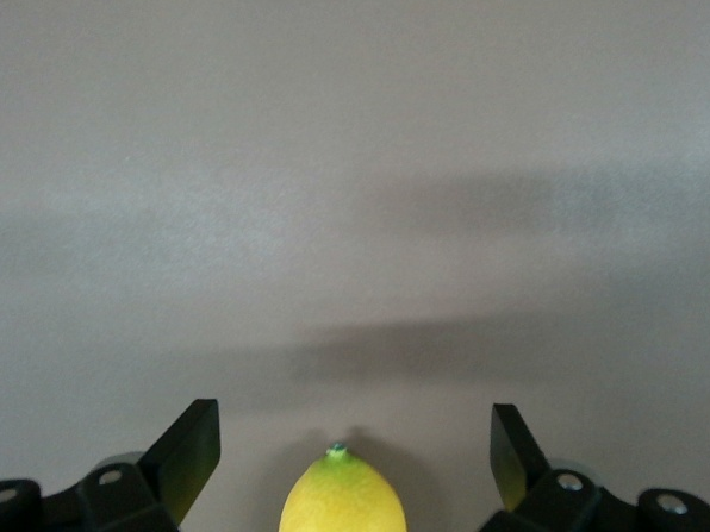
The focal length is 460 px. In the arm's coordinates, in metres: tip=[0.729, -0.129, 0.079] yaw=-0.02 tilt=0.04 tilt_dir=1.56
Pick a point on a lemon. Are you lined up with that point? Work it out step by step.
Lemon: pixel (344, 500)
Going straight down, the gripper lands at: (366, 361)
Gap right in the picture ≈ -0.009 m
Gap up in the picture ≈ -0.052 m
Picture right, in the arm's axes = (cos(yaw), sin(yaw)) = (cos(-0.02), sin(-0.02)) = (1.000, -0.020)
Picture up, in the arm's axes = (-sin(yaw), cos(yaw)) = (0.020, 1.000)
Move = gap right × picture right + gap up × picture up = -0.009 × (1.000, -0.020) + (-0.052) × (0.020, 1.000) = (-0.010, -0.052) m
Target = tip + move = (0.729, -0.129) + (-0.010, -0.052) = (0.719, -0.181) m
Length of the move = √((-0.010)² + (-0.052)²) = 0.053 m
Lined up (within 0.02 m)? 0.053 ≥ 0.02, so no
